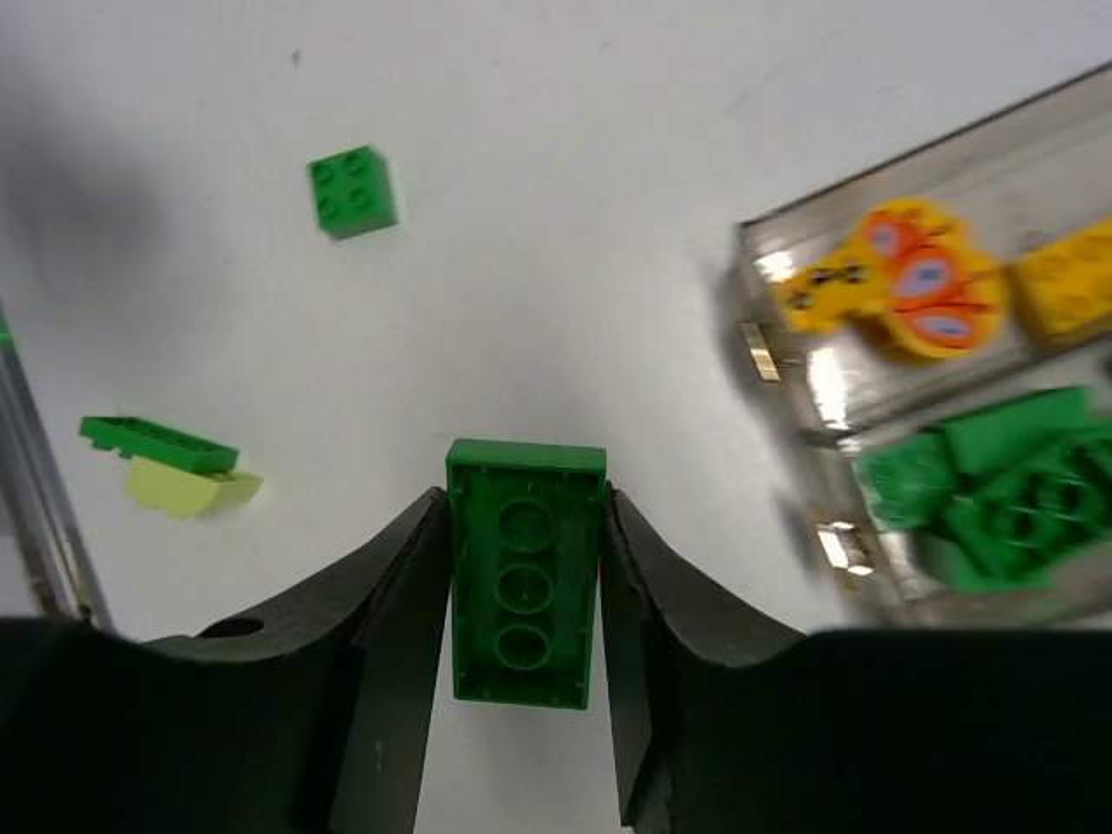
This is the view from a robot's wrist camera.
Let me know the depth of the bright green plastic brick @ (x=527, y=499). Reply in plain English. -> Somewhere near 0.140 m.
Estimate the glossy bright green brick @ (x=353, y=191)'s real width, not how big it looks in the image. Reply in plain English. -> Just about 0.033 m.
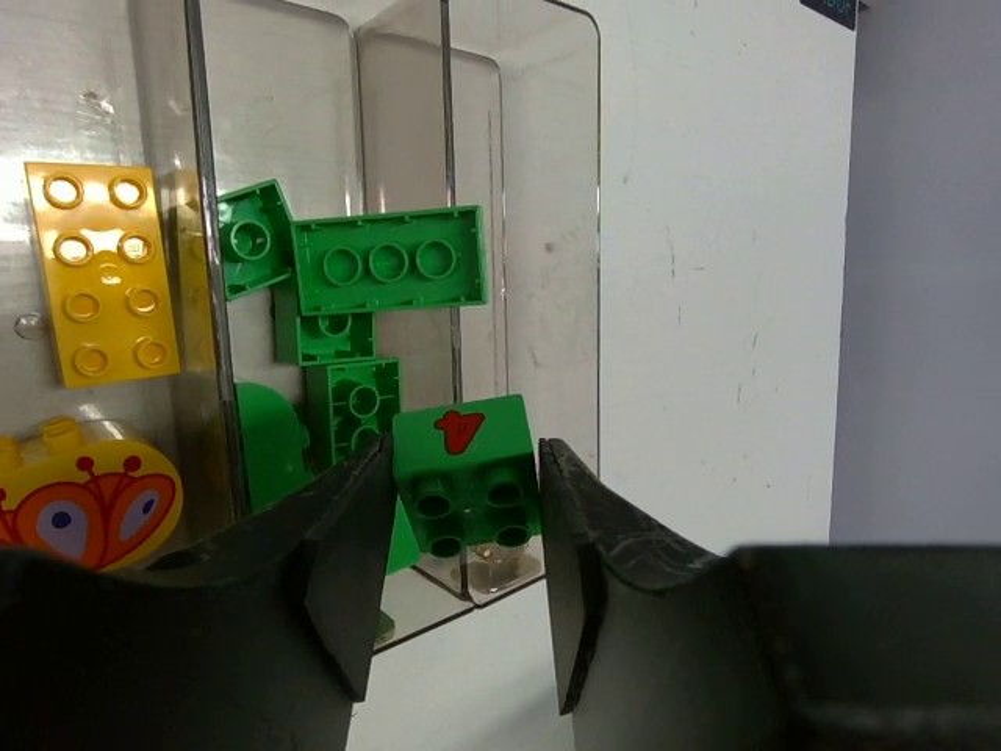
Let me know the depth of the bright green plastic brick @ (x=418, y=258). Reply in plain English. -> Somewhere near 0.200 m.
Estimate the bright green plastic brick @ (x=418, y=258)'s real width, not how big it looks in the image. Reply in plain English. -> Just about 0.031 m.
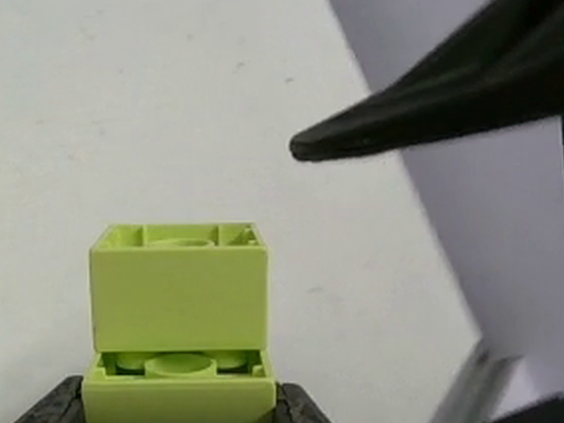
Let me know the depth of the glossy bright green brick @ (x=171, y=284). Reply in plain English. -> Somewhere near 0.140 m.
